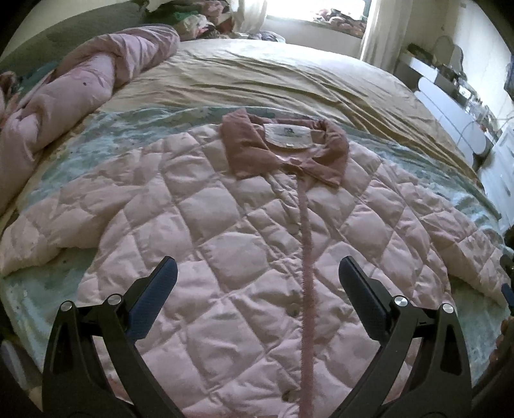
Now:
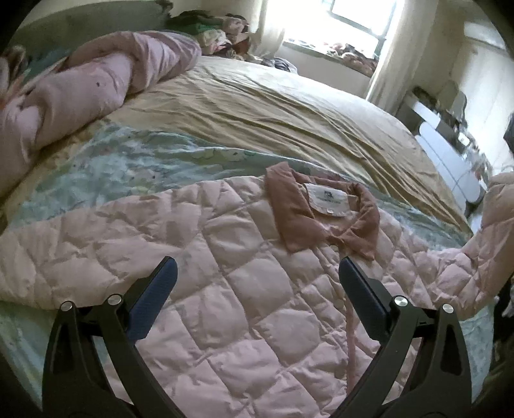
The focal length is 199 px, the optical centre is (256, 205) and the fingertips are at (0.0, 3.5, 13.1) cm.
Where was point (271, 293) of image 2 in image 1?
[216, 216]
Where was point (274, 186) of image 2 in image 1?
[228, 127]
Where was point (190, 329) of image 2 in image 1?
[142, 250]
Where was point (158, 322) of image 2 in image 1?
[117, 245]
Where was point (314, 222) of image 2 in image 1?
[268, 152]
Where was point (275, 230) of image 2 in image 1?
[226, 162]
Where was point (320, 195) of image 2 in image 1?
[279, 131]
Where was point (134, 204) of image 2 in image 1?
[112, 162]
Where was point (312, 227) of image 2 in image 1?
[264, 156]
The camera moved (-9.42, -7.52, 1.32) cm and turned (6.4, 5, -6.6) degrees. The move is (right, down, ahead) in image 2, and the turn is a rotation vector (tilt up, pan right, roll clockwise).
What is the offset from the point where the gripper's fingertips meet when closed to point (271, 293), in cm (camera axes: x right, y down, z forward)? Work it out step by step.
Match in image 1: (216, 216)
Lens distortion: small
Corrected for the turn = (216, 216) rotated by (-6.4, -5, 6.6) degrees = (195, 233)
Parallax in x = 195 − 271 = -76 px
Pixels from centre = 195 − 256 = -61 px
Depth = (focal length × move right − pixels from centre × move ahead) / parallax = (199 × (-9.42) − (-61) × 1.32) / (-76) = (-1874.58 − (-80.52)) / (-76) = -1794.06 / (-76) = 23.6 cm
Right of the camera ≈ 1.9 cm
Down from the camera ≈ 11.4 cm
Offset = (right, down, depth) − fingertips = (1.9, 11.4, 23.6) − (0.0, 3.5, 13.1) = (1.9, 7.9, 10.5) cm
Between the fingers? no
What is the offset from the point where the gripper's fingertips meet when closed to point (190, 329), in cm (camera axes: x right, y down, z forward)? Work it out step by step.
Match in image 1: (142, 250)
Lens distortion: too large to triangulate
Estimated depth ≈ 17.7 cm
Right of the camera ≈ -7.2 cm
Down from the camera ≈ 13.6 cm
Offset = (right, down, depth) − fingertips = (-7.2, 13.6, 17.7) − (0.0, 3.5, 13.1) = (-7.2, 10.1, 4.6) cm
Between the fingers? no
